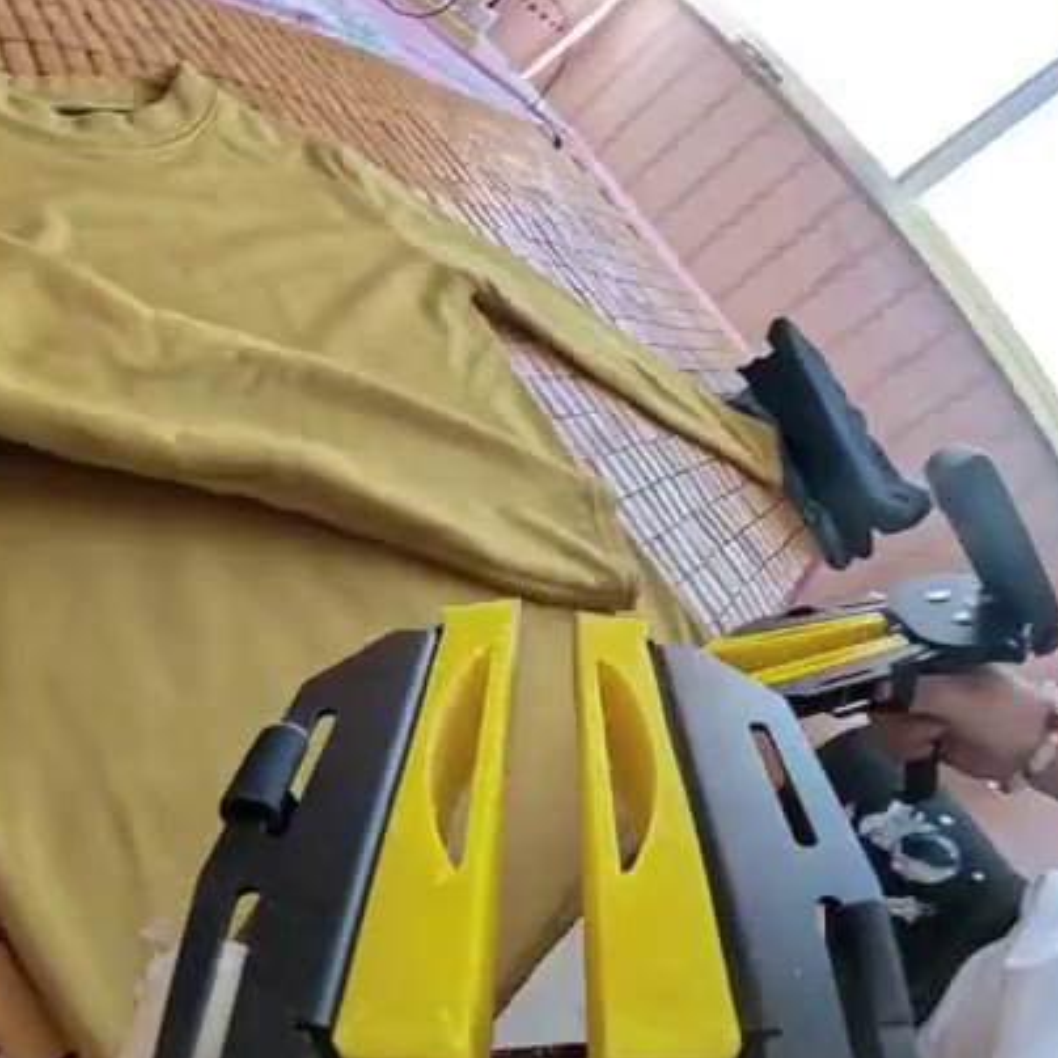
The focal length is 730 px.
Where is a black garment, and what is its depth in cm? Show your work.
Pixel: (836, 472)
Edge pixels: (751, 363), (880, 531)
Size in pixels = √((880 − 751)² + (531 − 363)²) = 212 px
Real size ≈ 26.5 cm
Depth = focal length × real size / size in pixels = 730 × 26.5 / 212 = 91.2 cm
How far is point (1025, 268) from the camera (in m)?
1.44
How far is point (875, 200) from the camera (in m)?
1.40
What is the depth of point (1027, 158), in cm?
134.3
